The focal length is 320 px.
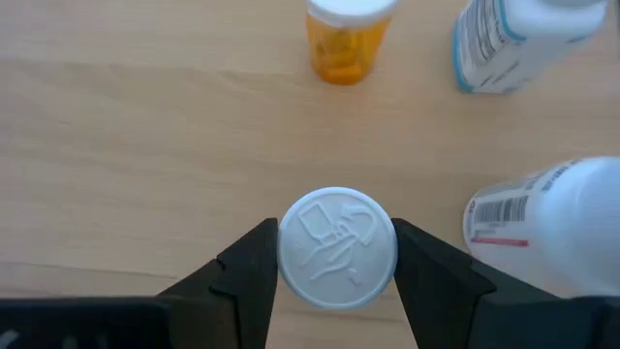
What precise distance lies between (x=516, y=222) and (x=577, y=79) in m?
0.121

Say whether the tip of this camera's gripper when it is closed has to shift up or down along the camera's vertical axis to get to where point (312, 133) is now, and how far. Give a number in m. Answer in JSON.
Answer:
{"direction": "up", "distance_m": 0.043}

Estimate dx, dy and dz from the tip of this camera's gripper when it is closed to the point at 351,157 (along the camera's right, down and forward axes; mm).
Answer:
(14, -29, 71)

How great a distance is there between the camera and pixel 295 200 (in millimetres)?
178

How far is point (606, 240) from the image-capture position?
0.093 meters

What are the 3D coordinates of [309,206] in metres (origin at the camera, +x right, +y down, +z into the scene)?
(0.001, 0.009, 0.099)

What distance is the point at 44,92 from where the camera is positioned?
0.652ft

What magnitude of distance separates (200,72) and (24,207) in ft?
0.432

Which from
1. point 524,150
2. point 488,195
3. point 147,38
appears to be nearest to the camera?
point 488,195

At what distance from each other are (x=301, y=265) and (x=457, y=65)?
0.488 feet

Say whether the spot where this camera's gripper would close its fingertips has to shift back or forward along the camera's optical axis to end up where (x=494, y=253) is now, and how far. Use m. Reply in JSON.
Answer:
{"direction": "forward", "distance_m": 0.032}

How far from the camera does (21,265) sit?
18.0 cm

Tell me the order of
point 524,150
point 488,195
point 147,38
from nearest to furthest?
1. point 488,195
2. point 524,150
3. point 147,38

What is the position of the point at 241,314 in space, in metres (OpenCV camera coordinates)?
(-0.013, 0.028, 0.064)

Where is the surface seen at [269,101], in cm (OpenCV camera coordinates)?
(-2.3, -4.5, 18.9)

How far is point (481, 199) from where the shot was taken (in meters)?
0.157

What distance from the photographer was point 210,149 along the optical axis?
0.186 meters

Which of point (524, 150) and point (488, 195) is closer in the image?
point (488, 195)

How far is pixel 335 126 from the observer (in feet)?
0.603

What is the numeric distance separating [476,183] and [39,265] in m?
0.253

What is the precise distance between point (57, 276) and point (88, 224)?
33 mm

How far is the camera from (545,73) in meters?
0.182

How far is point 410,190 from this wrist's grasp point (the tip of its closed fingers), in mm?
81

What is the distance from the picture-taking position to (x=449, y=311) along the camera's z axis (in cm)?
6.9

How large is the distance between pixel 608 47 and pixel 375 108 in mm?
140

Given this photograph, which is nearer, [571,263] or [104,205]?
[571,263]

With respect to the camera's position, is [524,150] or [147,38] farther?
[147,38]
